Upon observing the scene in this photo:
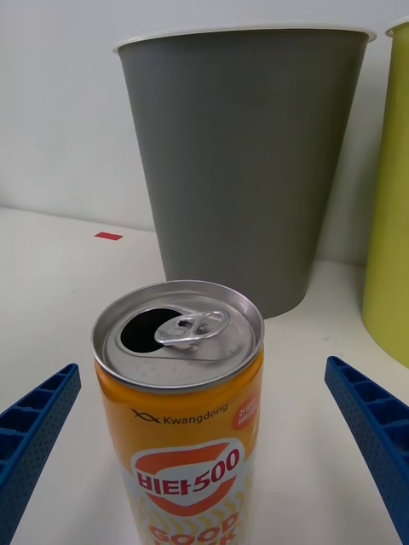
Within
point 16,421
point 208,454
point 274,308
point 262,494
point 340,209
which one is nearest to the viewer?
point 208,454

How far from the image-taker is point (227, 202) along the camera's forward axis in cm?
25.6

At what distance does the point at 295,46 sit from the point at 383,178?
4.40 inches

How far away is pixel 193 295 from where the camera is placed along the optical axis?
4.68 inches

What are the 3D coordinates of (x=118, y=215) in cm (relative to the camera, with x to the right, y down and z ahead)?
(-13.6, -9.7, 55.0)

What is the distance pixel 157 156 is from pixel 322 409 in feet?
0.73

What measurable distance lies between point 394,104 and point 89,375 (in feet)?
0.96

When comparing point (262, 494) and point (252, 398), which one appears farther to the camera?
point (262, 494)

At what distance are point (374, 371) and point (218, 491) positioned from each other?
0.665 feet

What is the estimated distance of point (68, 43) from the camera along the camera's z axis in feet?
1.44

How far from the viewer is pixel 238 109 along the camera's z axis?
0.22 meters

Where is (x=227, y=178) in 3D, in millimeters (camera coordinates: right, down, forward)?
(19, -71, 245)

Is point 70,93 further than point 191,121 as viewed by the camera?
Yes

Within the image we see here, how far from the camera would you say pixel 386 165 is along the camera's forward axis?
0.775 ft

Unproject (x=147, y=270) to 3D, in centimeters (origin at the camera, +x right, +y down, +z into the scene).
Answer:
(-6.6, -0.6, 41.8)

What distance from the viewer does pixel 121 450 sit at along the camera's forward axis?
0.10 metres

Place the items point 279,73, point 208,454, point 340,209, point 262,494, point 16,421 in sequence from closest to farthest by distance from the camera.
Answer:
point 208,454, point 16,421, point 262,494, point 279,73, point 340,209

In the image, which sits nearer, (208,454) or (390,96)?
(208,454)

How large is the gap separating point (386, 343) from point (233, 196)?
0.578 feet

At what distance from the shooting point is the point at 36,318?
335mm

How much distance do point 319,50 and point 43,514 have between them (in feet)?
1.01

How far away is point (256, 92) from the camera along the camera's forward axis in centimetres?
20.9

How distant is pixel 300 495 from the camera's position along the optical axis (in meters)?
0.18
